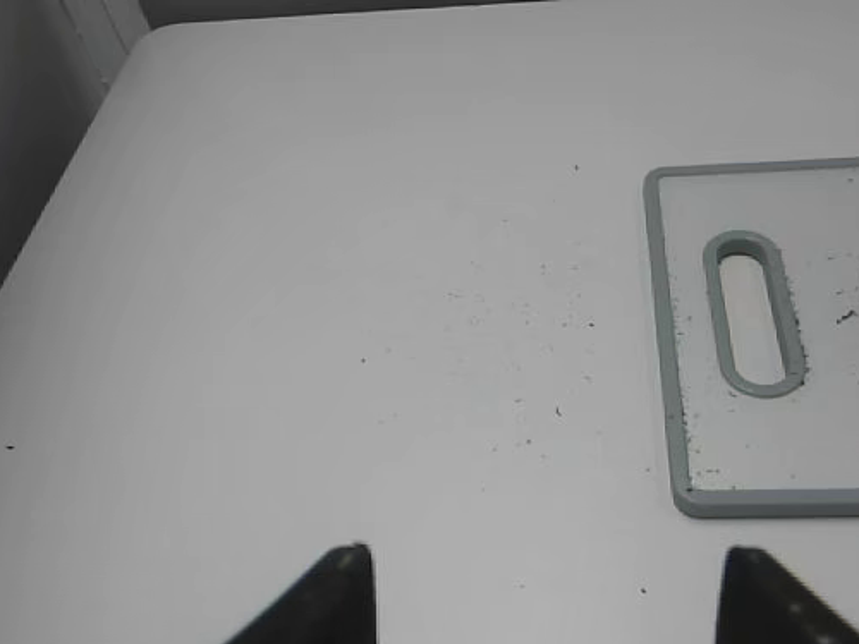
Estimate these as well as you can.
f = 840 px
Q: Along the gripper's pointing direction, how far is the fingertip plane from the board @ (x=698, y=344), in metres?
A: 0.297 metres
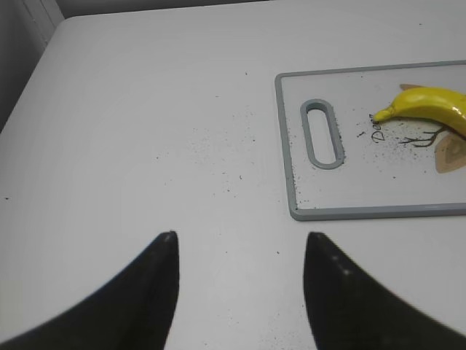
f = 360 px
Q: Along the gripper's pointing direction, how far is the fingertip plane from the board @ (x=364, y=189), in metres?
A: 0.241 metres
